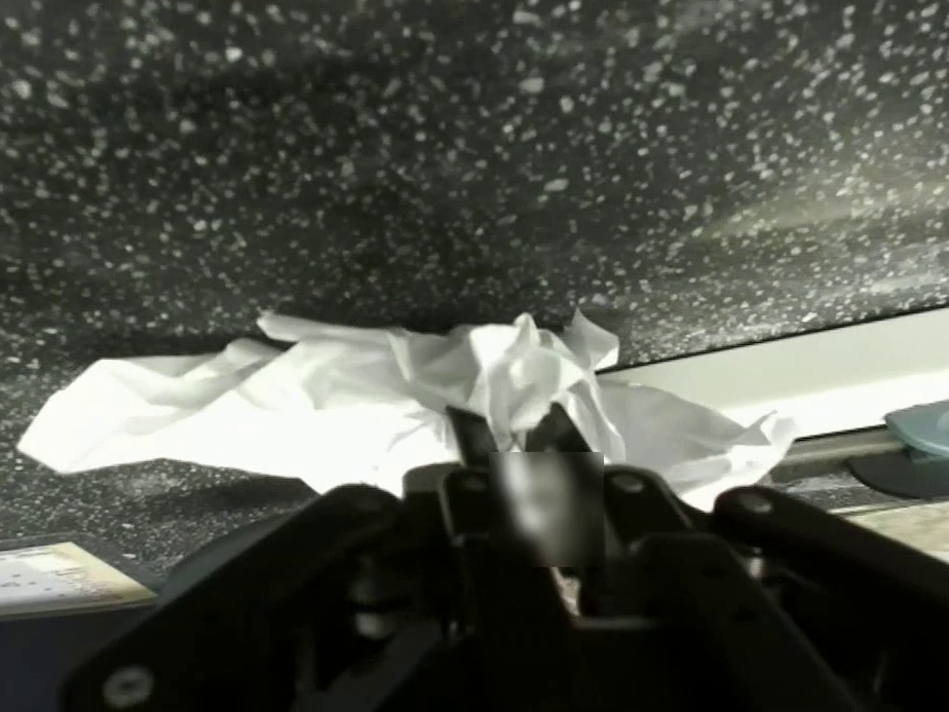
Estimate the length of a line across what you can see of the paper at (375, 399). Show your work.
Real size ≈ 16.8 cm
Edges: (67, 386), (777, 416)
Size in the image = √((777 − 67)² + (416 − 386)²) = 711 px
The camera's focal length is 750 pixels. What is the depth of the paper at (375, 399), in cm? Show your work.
Distance = focal length × real size / size in the image = 750 × 16.8 / 711 = 17.7 cm
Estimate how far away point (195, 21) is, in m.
0.10
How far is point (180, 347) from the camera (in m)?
0.18
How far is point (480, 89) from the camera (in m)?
0.12
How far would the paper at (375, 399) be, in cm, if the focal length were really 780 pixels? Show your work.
Distance = focal length × real size / size in the image = 780 × 16.8 / 711 = 18.4 cm
